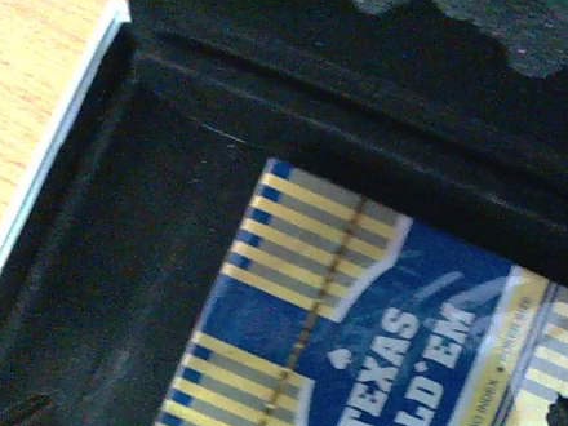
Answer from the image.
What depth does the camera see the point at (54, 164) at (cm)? 12.3 cm
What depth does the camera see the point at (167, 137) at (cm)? 13.6 cm
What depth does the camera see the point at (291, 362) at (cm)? 11.1 cm
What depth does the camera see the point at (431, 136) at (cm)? 11.0 cm
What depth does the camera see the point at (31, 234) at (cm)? 12.2 cm
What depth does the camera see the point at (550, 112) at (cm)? 9.9 cm
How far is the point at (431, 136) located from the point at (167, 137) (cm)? 6.8 cm
